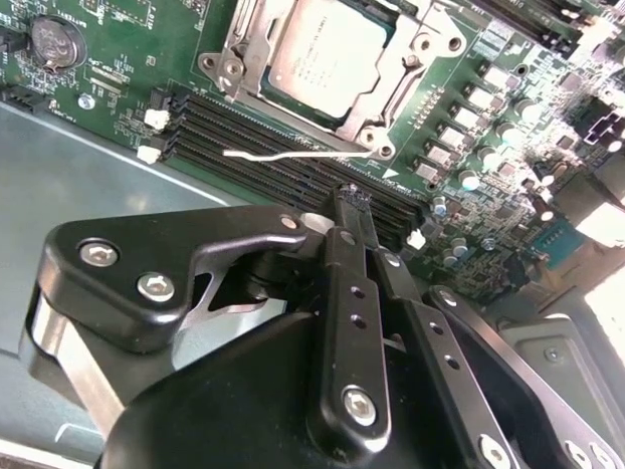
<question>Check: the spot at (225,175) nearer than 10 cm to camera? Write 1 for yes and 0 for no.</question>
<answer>0</answer>
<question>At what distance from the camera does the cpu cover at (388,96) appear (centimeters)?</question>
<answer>About 17.8 cm from the camera.</answer>
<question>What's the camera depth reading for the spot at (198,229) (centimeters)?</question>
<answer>9.3 cm from the camera.</answer>
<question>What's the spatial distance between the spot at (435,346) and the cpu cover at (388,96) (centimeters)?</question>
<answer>Close to 12.6 cm.</answer>
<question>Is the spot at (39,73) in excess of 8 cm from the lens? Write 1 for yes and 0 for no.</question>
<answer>1</answer>
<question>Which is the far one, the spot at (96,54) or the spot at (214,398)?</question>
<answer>The spot at (96,54) sits farther back.</answer>
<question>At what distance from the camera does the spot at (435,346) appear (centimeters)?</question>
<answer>The camera is 8.6 cm from the spot at (435,346).</answer>
